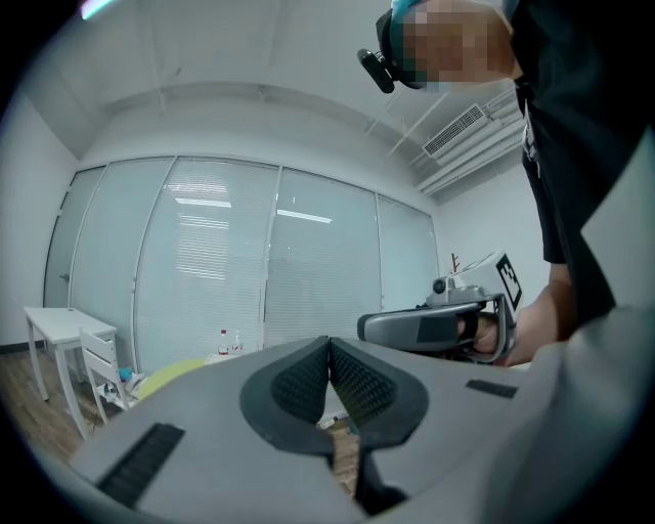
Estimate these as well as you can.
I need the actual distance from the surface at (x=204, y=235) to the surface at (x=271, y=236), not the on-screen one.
Approx. 0.6 metres.
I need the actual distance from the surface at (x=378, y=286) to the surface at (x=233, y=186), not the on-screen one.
Approx. 1.7 metres.
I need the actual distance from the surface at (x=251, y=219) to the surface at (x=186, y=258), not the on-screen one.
Approx. 0.6 metres.
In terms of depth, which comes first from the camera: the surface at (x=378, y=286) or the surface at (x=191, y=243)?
The surface at (x=191, y=243).
